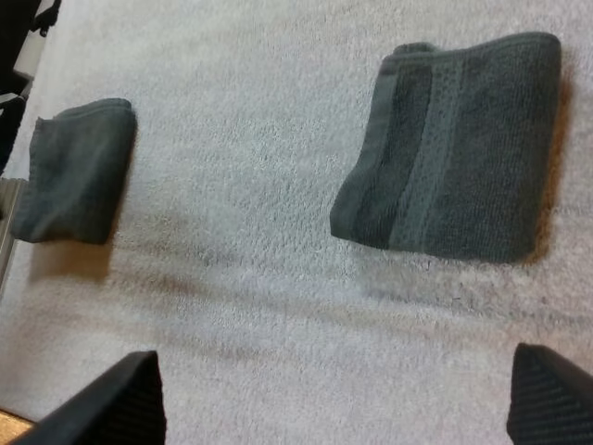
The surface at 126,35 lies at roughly 650mm from the camera.
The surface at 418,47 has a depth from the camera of 418mm.
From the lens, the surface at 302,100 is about 474mm away.
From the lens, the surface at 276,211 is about 459mm away.
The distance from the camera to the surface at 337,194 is 419mm.
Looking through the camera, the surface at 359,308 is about 394mm away.
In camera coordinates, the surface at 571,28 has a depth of 364mm.
